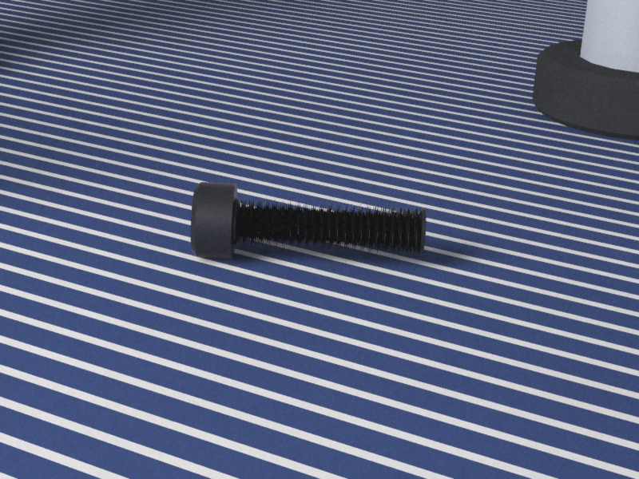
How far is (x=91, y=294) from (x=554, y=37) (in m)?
0.597

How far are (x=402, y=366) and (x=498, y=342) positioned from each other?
1.67 inches

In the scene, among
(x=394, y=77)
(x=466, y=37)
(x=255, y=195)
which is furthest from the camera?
(x=466, y=37)

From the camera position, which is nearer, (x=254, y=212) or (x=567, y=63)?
(x=254, y=212)

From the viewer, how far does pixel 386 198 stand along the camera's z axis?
0.568 meters

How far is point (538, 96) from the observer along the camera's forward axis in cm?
72.1

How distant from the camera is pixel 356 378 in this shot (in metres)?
0.398

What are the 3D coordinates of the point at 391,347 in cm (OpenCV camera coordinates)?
(2.6, 3.9, 42.1)

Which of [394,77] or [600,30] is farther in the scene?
[394,77]

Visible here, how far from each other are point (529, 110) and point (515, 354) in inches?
13.35

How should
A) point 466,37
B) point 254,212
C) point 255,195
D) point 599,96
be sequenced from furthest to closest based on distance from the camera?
point 466,37 → point 599,96 → point 255,195 → point 254,212

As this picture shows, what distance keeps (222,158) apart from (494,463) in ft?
0.982

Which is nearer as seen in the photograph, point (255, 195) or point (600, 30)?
point (255, 195)

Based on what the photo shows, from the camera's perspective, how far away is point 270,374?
39.7cm

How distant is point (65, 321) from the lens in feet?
1.401

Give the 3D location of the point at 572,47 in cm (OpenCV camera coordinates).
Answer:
(16.0, -12.1, 74.5)

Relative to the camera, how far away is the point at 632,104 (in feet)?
2.204

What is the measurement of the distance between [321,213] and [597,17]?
29.7 centimetres

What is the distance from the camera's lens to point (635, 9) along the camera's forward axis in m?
0.679

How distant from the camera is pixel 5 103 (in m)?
0.688

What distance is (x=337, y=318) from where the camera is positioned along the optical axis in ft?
1.445

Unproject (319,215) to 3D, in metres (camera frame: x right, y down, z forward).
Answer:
(0.000, -0.010, 0.479)

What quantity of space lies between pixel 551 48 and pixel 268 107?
0.183 metres
